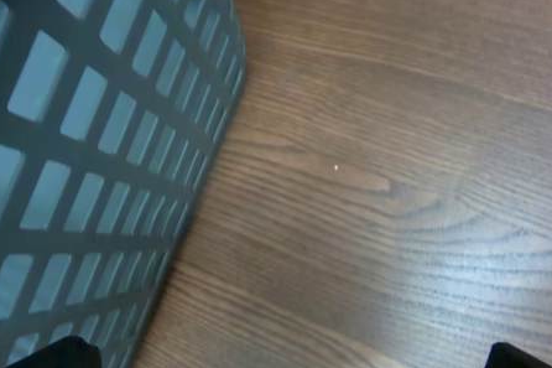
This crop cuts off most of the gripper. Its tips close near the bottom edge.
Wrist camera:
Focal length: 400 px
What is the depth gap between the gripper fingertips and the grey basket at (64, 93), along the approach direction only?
7.3cm.
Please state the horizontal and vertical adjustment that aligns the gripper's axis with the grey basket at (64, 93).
Left: 7.6cm; up: 5.0cm.
